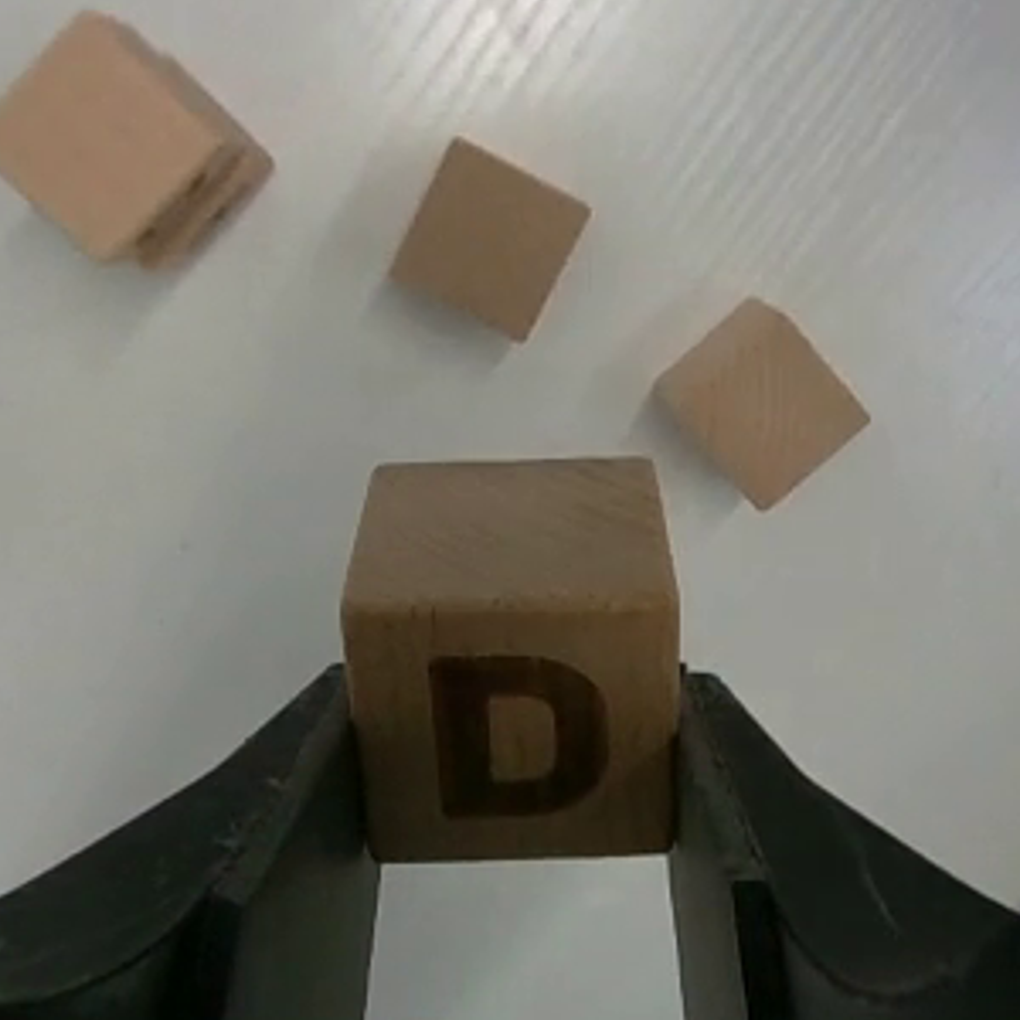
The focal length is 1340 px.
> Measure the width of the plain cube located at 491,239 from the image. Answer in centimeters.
Approx. 3.0 cm.
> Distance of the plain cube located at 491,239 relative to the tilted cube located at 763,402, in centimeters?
Approx. 6.3 cm.
